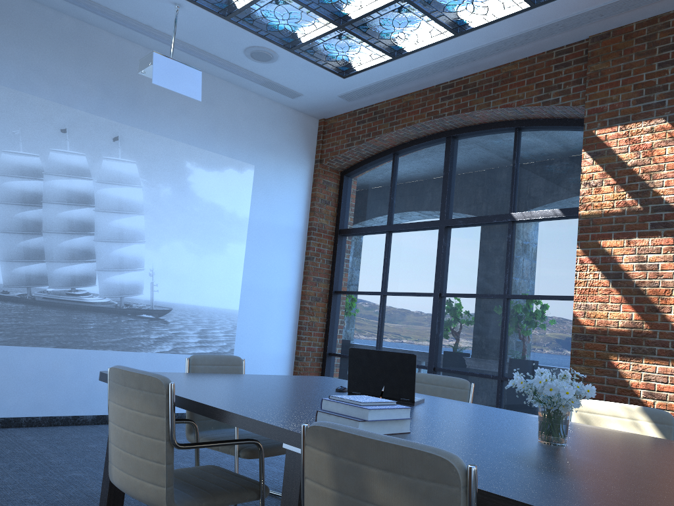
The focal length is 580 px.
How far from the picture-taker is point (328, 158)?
25.3 ft

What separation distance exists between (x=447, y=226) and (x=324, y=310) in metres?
2.12

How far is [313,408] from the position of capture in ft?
8.85

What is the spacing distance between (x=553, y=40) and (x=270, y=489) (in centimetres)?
459

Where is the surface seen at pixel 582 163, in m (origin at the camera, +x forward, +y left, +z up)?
(5.10, -2.15, 0.98)

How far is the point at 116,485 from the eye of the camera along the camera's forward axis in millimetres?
2669

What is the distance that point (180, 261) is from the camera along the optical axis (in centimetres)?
655

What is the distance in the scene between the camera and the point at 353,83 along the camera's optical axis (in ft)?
21.9

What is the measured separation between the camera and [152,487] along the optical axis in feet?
8.04

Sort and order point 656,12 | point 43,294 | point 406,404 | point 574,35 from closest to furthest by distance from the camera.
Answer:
1. point 406,404
2. point 656,12
3. point 574,35
4. point 43,294

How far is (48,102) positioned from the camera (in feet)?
18.4

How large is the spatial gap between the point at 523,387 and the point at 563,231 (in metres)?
3.72

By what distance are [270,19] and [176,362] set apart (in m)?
3.72

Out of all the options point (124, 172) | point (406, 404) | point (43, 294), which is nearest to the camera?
point (406, 404)

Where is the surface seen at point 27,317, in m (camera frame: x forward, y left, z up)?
(5.49, 2.91, -0.39)

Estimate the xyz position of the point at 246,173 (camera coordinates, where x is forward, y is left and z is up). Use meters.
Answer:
(7.15, 1.11, 1.26)

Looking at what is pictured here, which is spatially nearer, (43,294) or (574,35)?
(574,35)

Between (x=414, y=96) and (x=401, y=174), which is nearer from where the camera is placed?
(x=414, y=96)

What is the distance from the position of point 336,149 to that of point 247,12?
8.25 feet

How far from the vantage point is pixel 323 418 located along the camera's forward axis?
7.20 feet

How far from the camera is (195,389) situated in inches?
117

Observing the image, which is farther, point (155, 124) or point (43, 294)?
point (155, 124)

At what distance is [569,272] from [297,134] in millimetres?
3922
